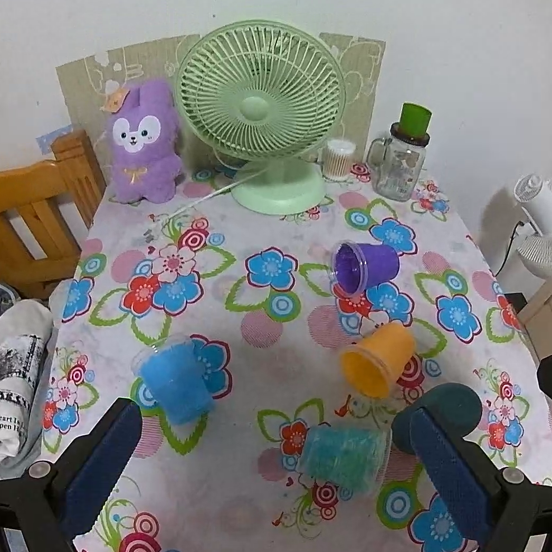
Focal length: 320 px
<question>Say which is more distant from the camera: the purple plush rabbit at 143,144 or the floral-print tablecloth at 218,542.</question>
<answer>Farther: the purple plush rabbit</answer>
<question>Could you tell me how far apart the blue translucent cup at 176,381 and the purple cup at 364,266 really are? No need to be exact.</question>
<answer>Roughly 10 inches.</answer>
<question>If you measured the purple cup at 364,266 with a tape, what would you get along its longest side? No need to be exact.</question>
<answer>Looks like 4 inches.</answer>
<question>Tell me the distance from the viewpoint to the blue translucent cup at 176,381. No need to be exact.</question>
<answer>It's 12 inches away.</answer>
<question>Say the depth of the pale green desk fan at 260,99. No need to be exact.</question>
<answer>It's 13 inches away.</answer>
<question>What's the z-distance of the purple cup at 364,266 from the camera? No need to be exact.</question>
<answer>The purple cup at 364,266 sits about 15 inches away.</answer>
